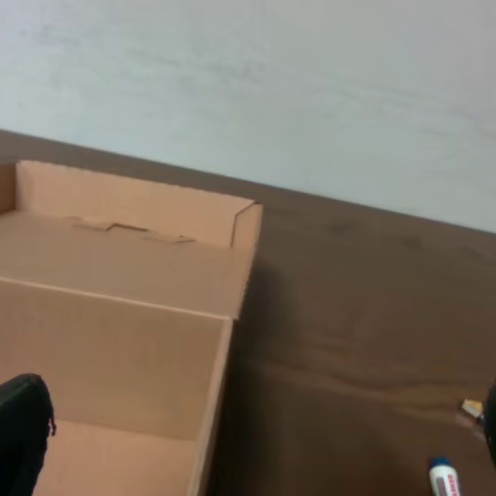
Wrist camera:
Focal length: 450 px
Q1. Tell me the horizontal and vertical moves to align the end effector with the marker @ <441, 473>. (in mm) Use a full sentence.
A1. To line the gripper up with the marker @ <441, 473>, it should move 103 mm to the right and 159 mm down.

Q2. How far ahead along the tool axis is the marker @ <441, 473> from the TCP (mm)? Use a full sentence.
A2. Along where the gripper points, the separation between its tips and the marker @ <441, 473> is 111 mm.

